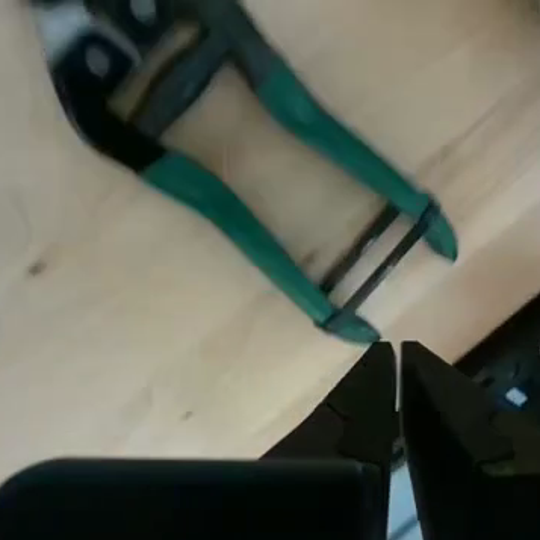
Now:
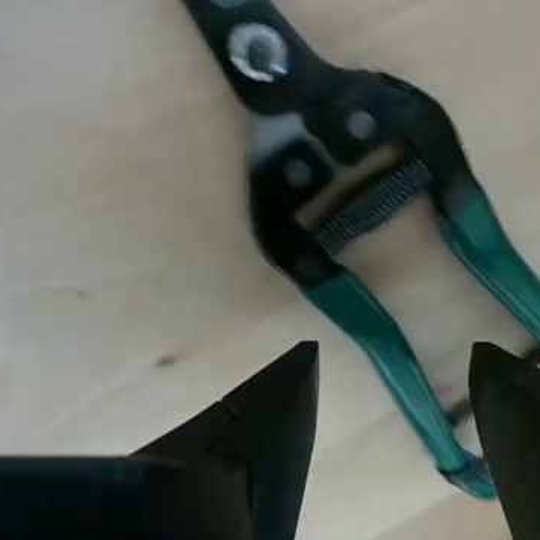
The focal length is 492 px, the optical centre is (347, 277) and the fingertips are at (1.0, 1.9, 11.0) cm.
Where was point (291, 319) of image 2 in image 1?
[145, 209]
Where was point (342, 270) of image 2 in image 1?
[169, 151]
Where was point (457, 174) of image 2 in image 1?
[246, 41]
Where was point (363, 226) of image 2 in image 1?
[177, 105]
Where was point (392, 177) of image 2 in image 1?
[193, 54]
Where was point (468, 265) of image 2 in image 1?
[293, 133]
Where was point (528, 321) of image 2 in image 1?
[365, 179]
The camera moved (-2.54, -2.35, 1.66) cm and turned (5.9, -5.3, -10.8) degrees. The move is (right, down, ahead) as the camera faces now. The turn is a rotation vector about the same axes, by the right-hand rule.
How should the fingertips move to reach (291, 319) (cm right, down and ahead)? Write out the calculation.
Same point in image 1: (145, 209)
Lens distortion: small
Without the rotation = (145, 209) rotated by (-5.9, 5.3, 10.8) degrees = (209, 230)
Disparity in y = 230 - 319 = -89 px
Pixels from centre = 230 - 277 = -47 px
Depth = (focal length × move down - pixels from centre × move ahead) / disparity = (492 × (-2.35) - (-47) × 1.66) / (-89) = (-1156.2 - (-78.02)) / (-89) = -1078.18 / (-89) = 12.1 cm
Right of the camera = (x - centre x) × depth / focal length = (291 - 347) × 12.1 / 492 = -1.4 cm
Down from the camera = (y - centre y) × depth / focal length = (319 - 277) × 12.1 / 492 = 1.0 cm
From the fingertips = (right, down, depth) - fingertips = (-1.4, 1.0, 12.1) - (1.0, 1.9, 11.0) = (-2.4, -0.9, 1.1) cm
Between the fingers? maybe
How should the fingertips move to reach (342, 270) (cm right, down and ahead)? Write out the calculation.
Same point in image 1: (169, 151)
Lens distortion: small
Without the rotation = (169, 151) rotated by (-5.9, 5.3, 10.8) degrees = (243, 181)
Disparity in x = 243 - 342 = -99 px
Pixels from centre = 243 - 347 = -104 px
Depth = (focal length × move right - pixels from centre × move ahead) / disparity = (492 × (-2.54) - (-104) × 1.66) / (-99) = (-1249.68 - (-172.64)) / (-99) = -1077.04 / (-99) = 10.9 cm
Right of the camera = (x - centre x) × depth / focal length = (342 - 347) × 10.9 / 492 = -0.1 cm
Down from the camera = (y - centre y) × depth / focal length = (270 - 277) × 10.9 / 492 = -0.2 cm
From the fingertips = (right, down, depth) - fingertips = (-0.1, -0.2, 10.9) - (1.0, 1.9, 11.0) = (-1.1, -2.1, -0.1) cm
Between the fingers? no
